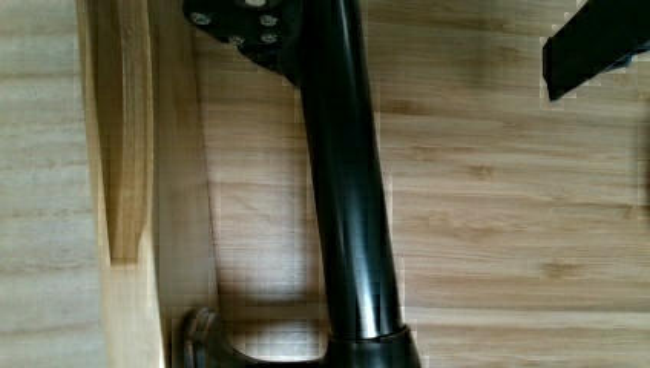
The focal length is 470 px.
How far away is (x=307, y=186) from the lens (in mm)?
211

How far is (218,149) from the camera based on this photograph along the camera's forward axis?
8.19 inches

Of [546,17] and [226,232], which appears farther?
[546,17]

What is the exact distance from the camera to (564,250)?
8.77 inches

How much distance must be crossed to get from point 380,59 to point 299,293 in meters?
0.11

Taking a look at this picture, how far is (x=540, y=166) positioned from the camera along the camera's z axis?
0.23m

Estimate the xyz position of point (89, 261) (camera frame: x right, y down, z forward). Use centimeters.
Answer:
(-10.3, 3.5, 20.2)

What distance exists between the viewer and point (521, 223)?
0.727 ft

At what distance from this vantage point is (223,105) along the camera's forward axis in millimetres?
210

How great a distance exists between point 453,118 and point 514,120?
0.099 feet

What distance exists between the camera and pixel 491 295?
0.711 ft

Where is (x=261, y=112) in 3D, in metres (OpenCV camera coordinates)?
(-0.032, -0.030, 0.212)

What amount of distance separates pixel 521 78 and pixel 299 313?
15.2 centimetres

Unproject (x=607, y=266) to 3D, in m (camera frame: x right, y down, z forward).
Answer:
(0.131, 0.041, 0.225)

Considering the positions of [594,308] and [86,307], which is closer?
[86,307]

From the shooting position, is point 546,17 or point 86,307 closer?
point 86,307

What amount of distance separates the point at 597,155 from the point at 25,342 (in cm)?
27.1

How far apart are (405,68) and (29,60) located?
167mm

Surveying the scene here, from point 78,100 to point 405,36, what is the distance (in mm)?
149

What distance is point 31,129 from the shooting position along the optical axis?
0.20 metres

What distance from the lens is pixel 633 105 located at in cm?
23.4
